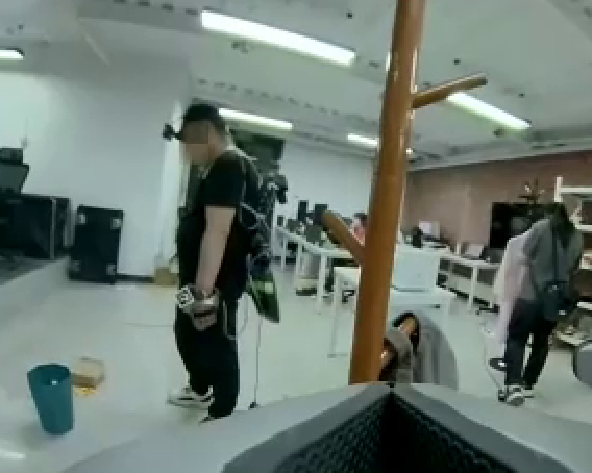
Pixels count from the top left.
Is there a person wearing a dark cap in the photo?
Yes, there is.
How far off is the stand near (392, 119) from whoever took this picture, in m? Number only.
0.28
Estimate the real-world distance between the stand near (392, 119) and pixel (576, 115). [m] Number only.
4.00
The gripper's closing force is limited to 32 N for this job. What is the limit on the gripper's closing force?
The closing force is limited to 32 N.
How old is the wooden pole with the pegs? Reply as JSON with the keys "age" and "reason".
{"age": null, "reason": "The photo can't show how old the pole is."}
What's the camera depth reading for pixel (576, 115), in m? Number only.
2.53
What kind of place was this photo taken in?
It was taken in a large indoor workspace with white tables and long ceiling lights.
